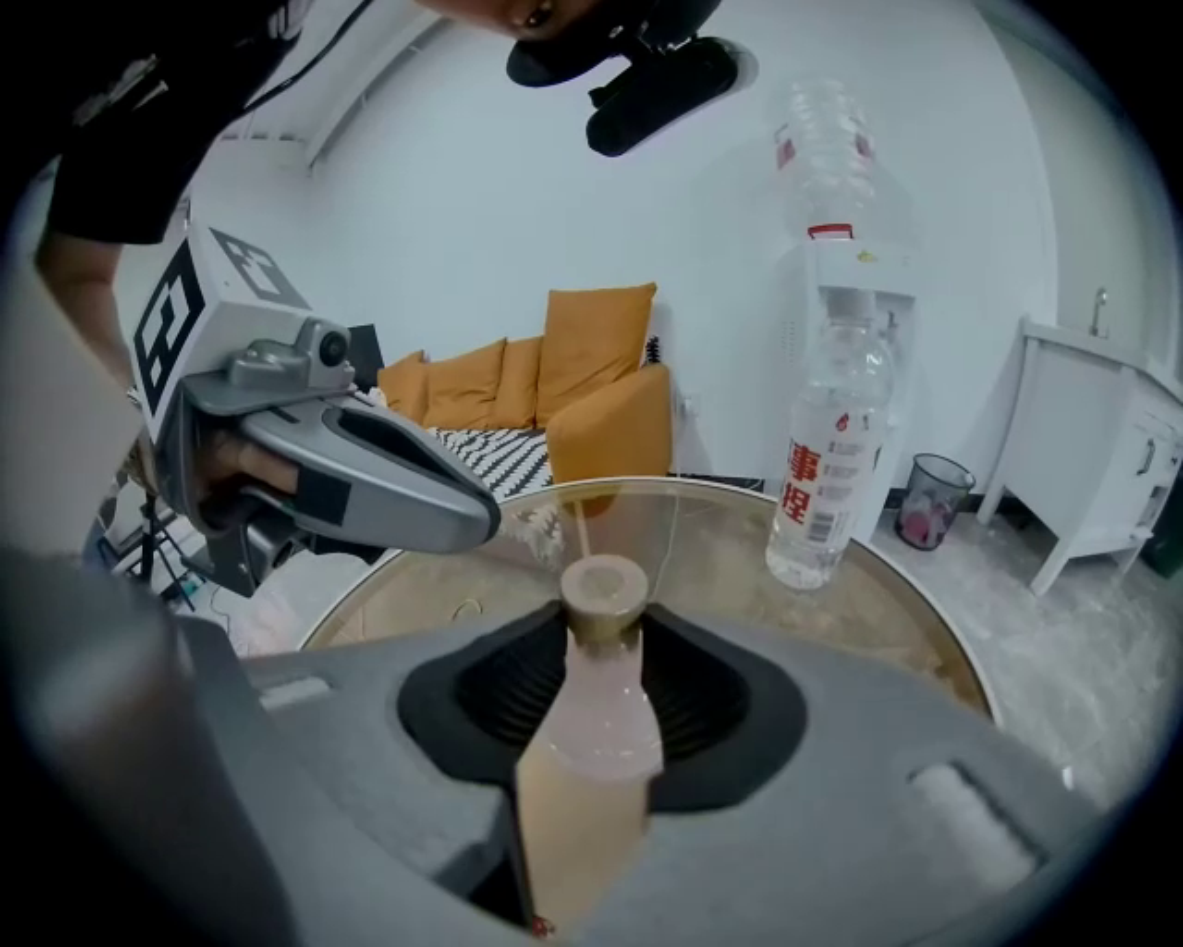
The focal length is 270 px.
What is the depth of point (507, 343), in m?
1.030
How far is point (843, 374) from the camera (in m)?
0.128
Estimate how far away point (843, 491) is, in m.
0.146
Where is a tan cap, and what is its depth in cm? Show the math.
Pixel: (605, 590)
Edge pixels: (597, 555), (615, 638)
Apparent size = √((615 - 597)² + (638 - 555)²) = 85 px
Real size ≈ 3.3 cm
Distance = focal length · real size / apparent size = 270 · 3.3 / 85 = 10.5 cm
